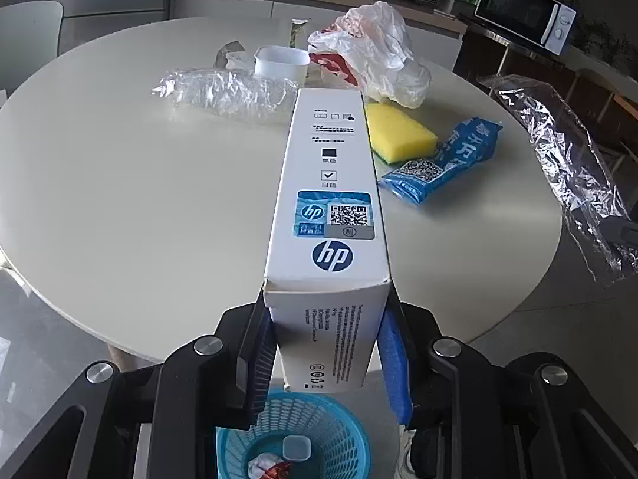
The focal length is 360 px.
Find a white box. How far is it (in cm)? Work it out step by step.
Position in the image: (328, 266)
Edge pixels: (270, 239), (385, 242)
Span in pixels = sqrt((385 - 270)^2 + (242 - 239)^2) = 115 px
Physical span ≈ 3.1 cm
Distance = focal length * physical span / span in pixels = 360 * 3.1 / 115 = 9.7 cm
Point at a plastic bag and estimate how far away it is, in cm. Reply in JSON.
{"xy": [371, 38], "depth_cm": 32.4}
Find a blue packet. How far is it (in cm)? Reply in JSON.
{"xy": [473, 141], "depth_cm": 38.5}
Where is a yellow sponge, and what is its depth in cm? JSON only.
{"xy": [397, 139], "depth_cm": 33.9}
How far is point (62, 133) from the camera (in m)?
0.298
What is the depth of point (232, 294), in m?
0.209
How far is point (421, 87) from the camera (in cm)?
33.9
